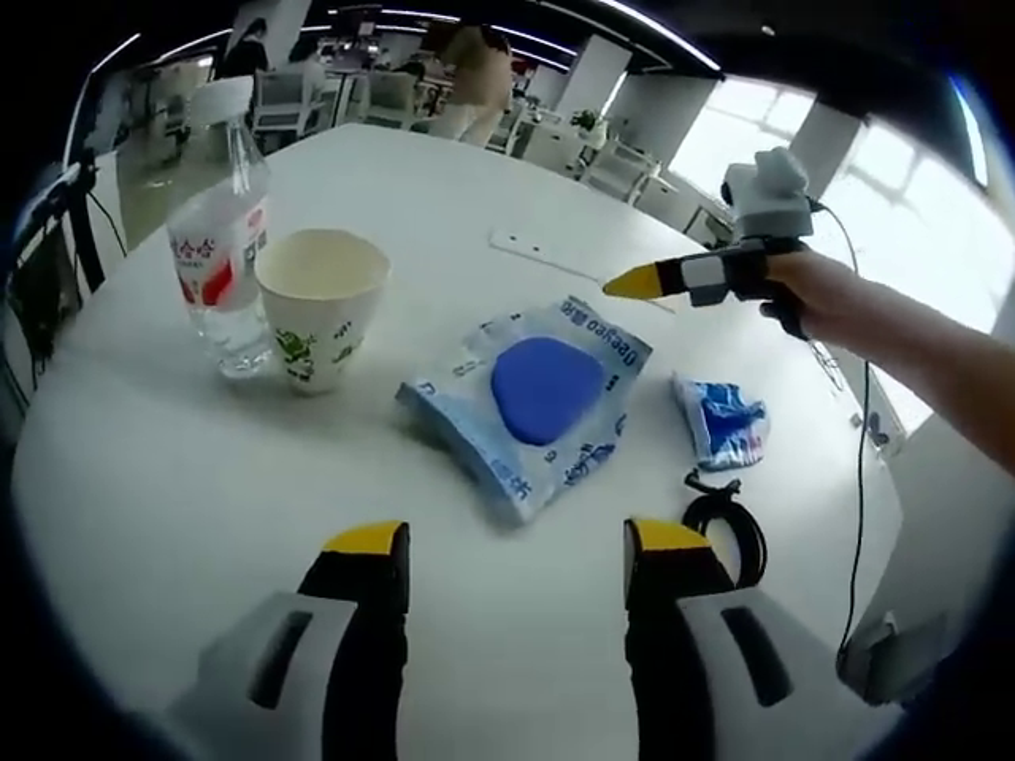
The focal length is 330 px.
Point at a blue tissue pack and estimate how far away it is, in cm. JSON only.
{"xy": [551, 368], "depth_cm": 25.5}
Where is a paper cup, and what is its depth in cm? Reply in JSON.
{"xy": [322, 278], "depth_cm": 16.9}
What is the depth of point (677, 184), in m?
3.074
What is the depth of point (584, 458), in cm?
21.7
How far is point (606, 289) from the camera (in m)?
0.248
